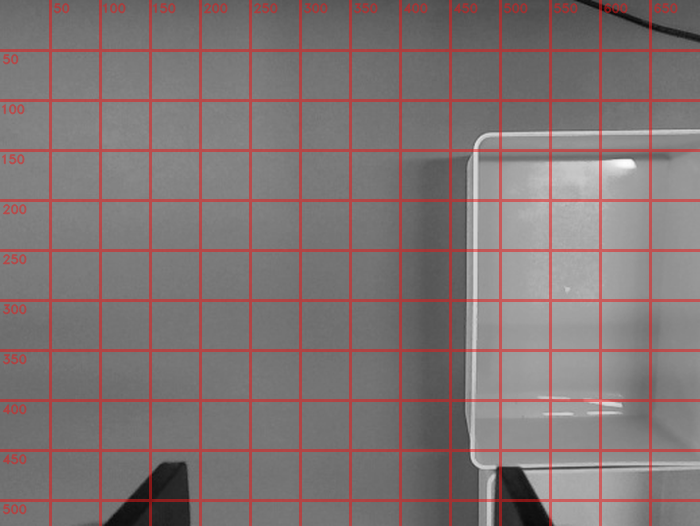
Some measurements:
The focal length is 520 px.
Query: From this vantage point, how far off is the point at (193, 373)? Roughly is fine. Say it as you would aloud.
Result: sixty-one centimetres
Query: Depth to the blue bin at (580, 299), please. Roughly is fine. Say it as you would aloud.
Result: fifty-seven centimetres
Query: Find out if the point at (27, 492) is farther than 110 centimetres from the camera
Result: no
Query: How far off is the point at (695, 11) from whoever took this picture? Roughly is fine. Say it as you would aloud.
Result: fifty-three centimetres
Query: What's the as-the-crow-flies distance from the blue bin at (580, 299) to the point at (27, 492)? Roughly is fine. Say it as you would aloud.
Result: sixty-nine centimetres
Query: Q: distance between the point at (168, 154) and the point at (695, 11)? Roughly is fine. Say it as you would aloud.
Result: fifty-eight centimetres
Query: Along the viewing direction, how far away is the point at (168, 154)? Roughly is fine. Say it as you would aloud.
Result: fifty-nine centimetres
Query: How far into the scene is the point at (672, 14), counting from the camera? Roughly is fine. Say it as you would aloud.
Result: fifty-four centimetres
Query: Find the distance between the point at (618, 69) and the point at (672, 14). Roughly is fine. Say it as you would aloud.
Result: eight centimetres
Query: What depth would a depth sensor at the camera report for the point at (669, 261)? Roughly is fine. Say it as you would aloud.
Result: fifty-five centimetres
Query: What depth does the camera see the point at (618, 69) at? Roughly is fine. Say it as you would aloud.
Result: fifty-four centimetres
